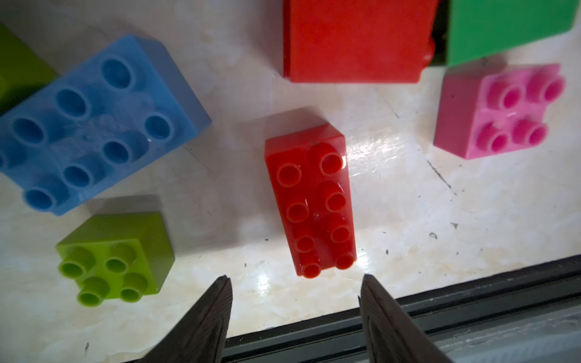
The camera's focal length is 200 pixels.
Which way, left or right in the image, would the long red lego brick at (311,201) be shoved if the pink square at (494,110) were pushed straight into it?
left
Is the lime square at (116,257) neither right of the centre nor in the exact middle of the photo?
yes
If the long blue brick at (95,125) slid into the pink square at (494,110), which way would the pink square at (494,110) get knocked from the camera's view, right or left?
right
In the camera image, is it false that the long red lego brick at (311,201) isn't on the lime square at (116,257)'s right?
yes
